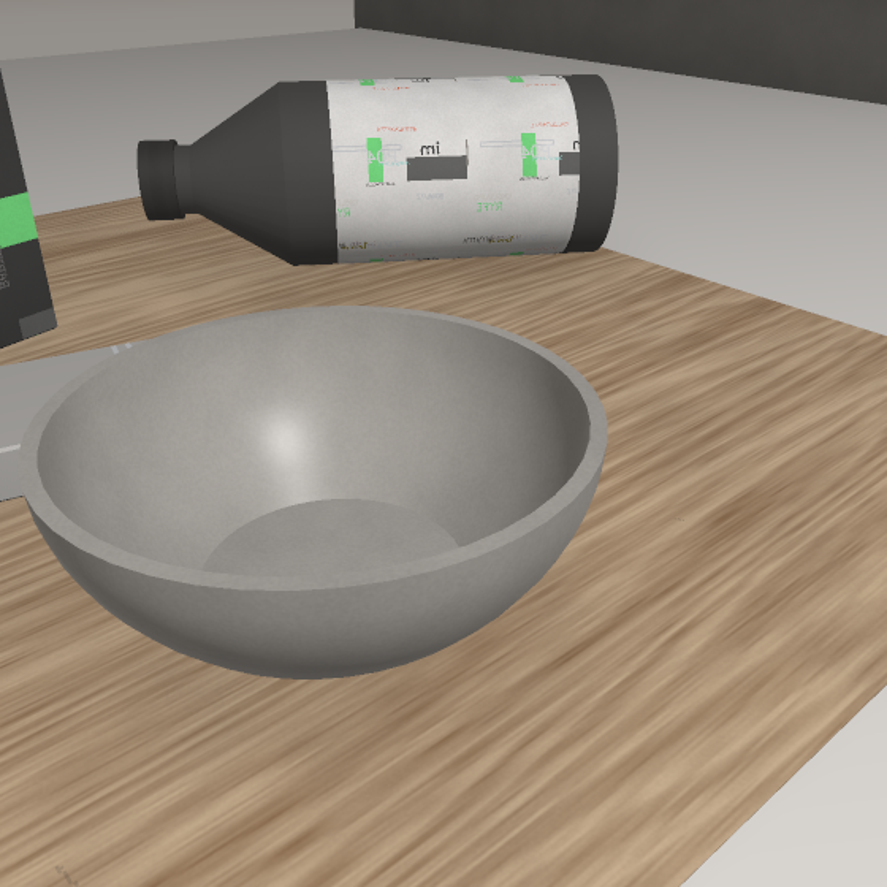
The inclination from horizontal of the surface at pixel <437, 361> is 74 deg.
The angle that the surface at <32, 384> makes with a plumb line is 90 deg.
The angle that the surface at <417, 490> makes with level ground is 41 deg.
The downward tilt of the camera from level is 30 deg.
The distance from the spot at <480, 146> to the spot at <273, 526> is 7.5 inches.
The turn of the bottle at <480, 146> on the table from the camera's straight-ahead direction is 82 deg.
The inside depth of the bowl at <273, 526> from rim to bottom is 1.5 inches.
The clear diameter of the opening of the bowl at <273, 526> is 4.0 inches.
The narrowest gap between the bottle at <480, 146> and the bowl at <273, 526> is 5.0 inches.
